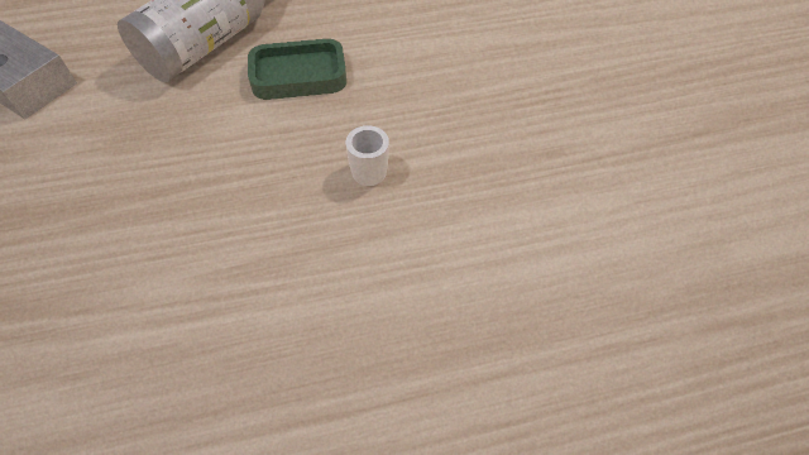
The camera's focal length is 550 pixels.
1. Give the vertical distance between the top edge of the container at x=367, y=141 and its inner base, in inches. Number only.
1.3
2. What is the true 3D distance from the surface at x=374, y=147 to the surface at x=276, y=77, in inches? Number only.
5.3
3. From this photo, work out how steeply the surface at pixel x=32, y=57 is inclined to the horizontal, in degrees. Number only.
0
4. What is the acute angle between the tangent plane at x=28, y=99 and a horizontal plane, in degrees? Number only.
90
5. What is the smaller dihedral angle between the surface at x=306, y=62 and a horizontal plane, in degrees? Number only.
0
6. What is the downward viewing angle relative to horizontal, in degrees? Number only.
57
